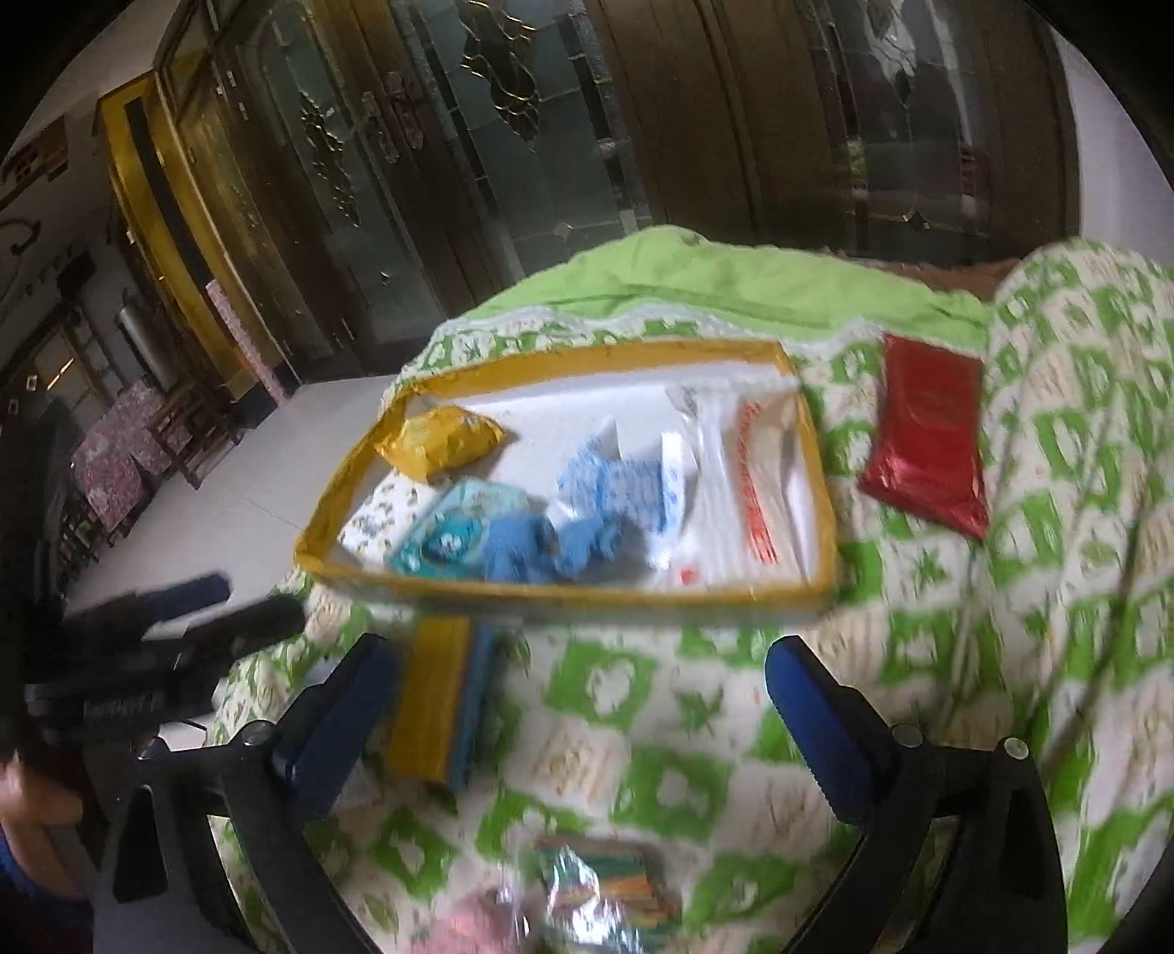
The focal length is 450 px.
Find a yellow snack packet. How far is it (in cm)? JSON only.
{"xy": [439, 439], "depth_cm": 28.1}
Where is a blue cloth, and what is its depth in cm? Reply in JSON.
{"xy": [543, 547], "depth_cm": 20.8}
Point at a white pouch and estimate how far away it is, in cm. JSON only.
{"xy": [742, 478], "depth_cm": 19.9}
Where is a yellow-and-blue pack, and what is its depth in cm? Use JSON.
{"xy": [439, 696], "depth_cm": 18.2}
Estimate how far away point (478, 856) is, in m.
0.147
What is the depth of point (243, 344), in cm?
185.6
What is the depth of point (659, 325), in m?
0.323
